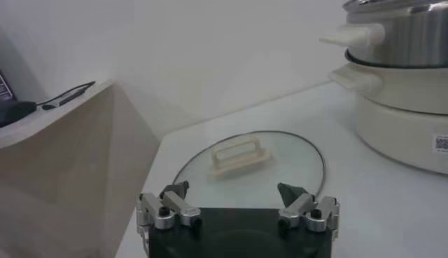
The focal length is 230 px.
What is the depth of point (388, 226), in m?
0.258
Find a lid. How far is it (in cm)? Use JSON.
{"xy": [234, 173], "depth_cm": 42.2}
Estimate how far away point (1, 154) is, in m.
0.702
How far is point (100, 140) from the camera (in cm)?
70.2
